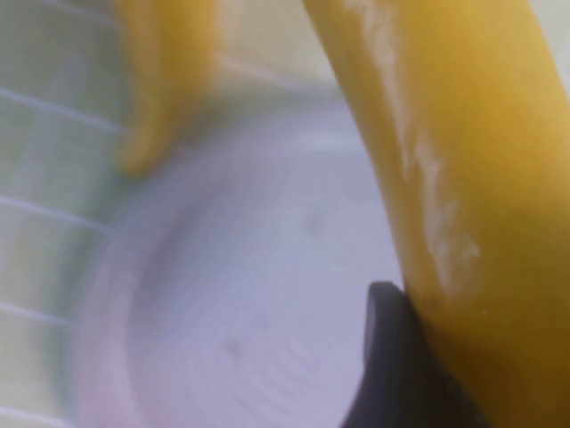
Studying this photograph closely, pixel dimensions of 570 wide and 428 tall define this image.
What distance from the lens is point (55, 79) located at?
0.705 feet

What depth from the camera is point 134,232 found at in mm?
215

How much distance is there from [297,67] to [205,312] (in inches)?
4.38

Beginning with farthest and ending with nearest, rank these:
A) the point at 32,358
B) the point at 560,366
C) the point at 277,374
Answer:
the point at 277,374
the point at 32,358
the point at 560,366

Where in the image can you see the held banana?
(454, 170)

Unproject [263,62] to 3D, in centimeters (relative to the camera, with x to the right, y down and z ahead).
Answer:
(-0.8, -7.0, 23.2)

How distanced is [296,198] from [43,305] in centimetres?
11.0

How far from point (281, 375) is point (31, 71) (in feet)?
0.524

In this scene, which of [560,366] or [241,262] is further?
[241,262]

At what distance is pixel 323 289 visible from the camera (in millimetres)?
235

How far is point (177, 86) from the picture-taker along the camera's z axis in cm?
21.8

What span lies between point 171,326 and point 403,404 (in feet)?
0.538

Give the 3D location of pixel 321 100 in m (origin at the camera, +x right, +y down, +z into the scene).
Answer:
(0.016, -0.052, 0.227)

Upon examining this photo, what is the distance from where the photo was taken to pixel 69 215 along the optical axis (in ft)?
0.704

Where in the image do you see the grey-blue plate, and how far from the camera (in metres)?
[248, 321], 0.230 metres

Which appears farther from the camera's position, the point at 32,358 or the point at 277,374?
the point at 277,374

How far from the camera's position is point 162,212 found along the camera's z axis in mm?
218

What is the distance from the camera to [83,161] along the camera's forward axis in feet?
0.708

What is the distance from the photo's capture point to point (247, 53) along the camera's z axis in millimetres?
232
